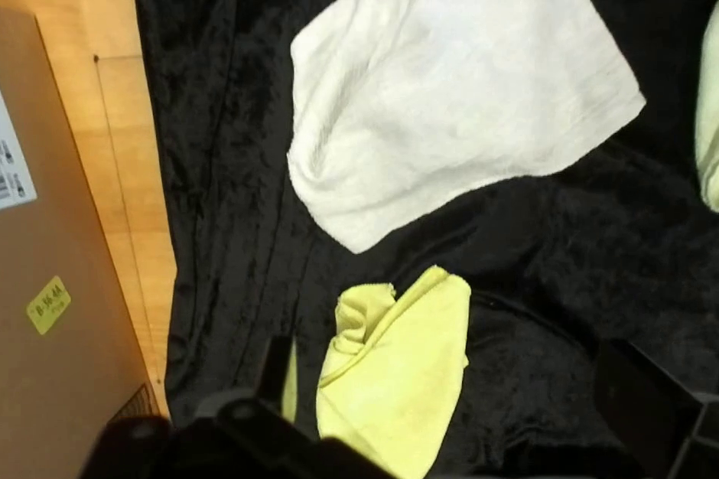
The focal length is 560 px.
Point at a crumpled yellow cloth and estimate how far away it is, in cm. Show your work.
Pixel: (401, 382)
Edge pixels: (325, 353), (461, 385)
Size in pixels = √((461 - 325)² + (385 - 353)²) = 140 px
True size ≈ 12.3 cm
Depth = focal length × true size / size in pixels = 560 × 12.3 / 140 = 49.2 cm
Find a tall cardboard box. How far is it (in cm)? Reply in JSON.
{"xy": [2, 344], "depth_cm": 37.6}
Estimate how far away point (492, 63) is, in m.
0.414
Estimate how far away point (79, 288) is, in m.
0.468
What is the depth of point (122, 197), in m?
0.511
